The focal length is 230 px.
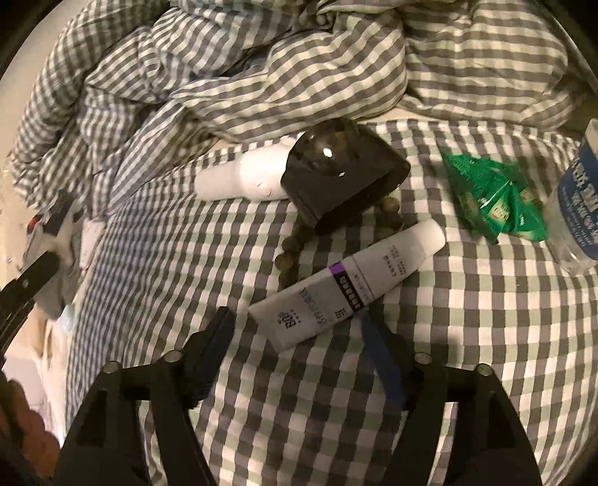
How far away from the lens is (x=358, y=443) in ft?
0.275

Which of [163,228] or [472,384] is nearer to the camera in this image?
[472,384]

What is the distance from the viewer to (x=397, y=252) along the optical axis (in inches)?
4.57

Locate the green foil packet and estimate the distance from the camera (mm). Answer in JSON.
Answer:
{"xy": [493, 198], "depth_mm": 93}

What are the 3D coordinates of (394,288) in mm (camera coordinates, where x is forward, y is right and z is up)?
(119, 53, -21)

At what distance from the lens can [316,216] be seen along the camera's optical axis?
0.129m

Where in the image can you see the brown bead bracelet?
(295,247)

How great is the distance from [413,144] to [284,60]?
0.142m

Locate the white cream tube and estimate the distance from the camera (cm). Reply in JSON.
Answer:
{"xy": [348, 288], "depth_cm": 11.5}

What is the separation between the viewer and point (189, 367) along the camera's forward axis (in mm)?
65

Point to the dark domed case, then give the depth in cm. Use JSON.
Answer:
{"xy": [340, 176], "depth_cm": 12.5}

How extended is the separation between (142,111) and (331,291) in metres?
0.388

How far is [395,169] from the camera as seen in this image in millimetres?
123

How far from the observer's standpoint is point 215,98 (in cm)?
19.6

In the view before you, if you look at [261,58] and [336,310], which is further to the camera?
[261,58]

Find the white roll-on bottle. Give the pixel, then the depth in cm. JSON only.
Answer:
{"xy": [243, 180], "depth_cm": 16.1}

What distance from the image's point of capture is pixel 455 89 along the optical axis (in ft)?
0.439

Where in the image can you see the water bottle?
(579, 202)

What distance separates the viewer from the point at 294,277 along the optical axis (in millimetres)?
145

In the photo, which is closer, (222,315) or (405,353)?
(405,353)

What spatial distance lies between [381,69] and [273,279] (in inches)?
7.66

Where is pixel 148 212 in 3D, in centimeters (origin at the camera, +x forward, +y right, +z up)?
(26.3, -20.5, 5.2)

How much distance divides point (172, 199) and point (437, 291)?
28.8 cm
